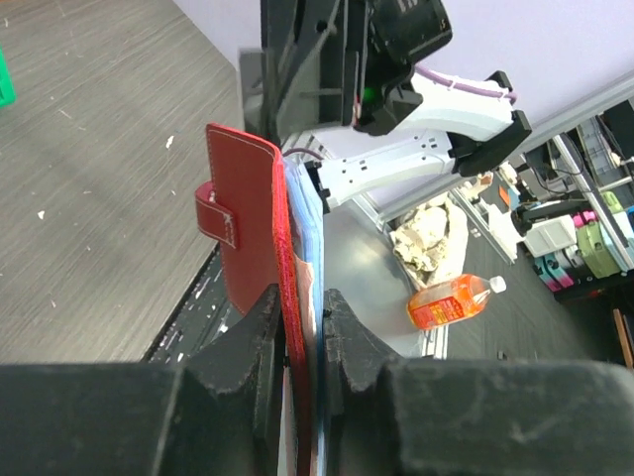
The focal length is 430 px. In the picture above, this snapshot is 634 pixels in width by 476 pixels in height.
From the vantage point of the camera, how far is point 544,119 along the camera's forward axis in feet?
2.619

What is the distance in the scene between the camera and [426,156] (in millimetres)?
607

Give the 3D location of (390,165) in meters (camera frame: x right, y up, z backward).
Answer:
(0.105, 0.104, -0.615)

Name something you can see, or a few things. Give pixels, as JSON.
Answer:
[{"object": "card holder", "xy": [252, 218]}]

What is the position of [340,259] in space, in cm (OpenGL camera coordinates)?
(4.6, -4.2, -86.0)

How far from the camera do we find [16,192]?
46.9 cm

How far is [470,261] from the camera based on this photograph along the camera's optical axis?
4.372 ft

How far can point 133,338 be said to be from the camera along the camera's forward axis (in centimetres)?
50.1

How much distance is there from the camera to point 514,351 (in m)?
3.741

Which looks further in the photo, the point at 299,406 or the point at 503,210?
the point at 503,210

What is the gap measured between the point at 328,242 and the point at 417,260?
0.274 m

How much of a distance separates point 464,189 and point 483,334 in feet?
7.505

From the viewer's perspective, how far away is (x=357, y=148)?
94.3 centimetres

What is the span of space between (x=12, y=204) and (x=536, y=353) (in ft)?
14.788

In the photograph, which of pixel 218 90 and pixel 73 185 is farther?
pixel 218 90

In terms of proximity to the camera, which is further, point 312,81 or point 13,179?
point 13,179

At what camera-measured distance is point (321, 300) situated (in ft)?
0.365

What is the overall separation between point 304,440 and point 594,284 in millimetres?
5625
